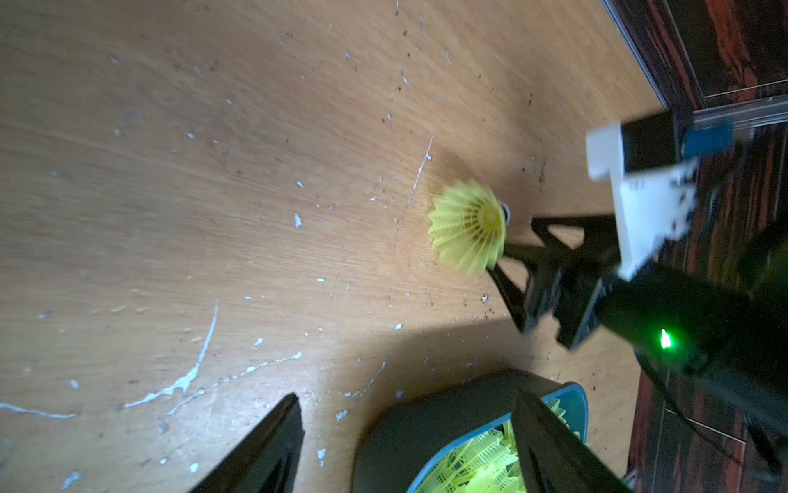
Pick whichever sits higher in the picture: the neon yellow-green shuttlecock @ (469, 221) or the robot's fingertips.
the neon yellow-green shuttlecock @ (469, 221)

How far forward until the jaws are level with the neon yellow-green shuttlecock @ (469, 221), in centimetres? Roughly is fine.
17cm

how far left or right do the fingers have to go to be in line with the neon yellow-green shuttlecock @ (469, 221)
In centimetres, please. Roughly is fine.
right 6cm

